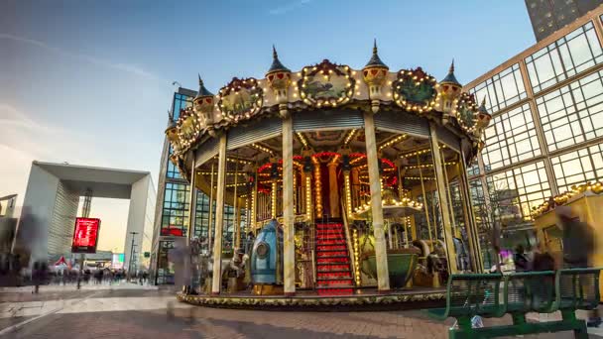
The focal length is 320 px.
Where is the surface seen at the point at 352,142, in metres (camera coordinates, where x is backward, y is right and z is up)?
(-15.36, 2.43, 1.30)

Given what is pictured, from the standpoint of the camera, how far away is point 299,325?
6.77 metres

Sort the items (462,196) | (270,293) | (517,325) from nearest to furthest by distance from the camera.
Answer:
(517,325)
(270,293)
(462,196)

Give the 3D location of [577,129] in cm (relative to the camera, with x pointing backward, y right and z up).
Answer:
(-3372, 2884, 419)

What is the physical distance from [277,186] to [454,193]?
29.7 metres

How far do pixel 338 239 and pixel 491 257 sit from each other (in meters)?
33.8

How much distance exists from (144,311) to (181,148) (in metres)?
7.54

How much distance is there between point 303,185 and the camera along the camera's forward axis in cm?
1602

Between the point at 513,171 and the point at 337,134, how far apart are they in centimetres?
3413

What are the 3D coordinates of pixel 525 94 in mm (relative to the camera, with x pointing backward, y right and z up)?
(-38688, 26796, 8972)

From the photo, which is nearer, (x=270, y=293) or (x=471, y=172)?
(x=270, y=293)

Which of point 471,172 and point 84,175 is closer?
point 471,172

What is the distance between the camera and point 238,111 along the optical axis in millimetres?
11984

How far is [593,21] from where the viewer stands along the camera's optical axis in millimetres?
33438

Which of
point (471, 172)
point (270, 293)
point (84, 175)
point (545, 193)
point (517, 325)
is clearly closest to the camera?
point (517, 325)

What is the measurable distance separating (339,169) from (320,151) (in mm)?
1376

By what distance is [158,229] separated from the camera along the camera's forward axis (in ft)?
144

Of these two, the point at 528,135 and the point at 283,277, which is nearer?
the point at 283,277

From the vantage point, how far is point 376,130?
12.1 meters

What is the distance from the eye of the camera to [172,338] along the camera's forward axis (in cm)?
546

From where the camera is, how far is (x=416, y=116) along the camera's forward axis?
12.4m

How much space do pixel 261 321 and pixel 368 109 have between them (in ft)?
24.8

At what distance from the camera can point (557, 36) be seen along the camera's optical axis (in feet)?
120
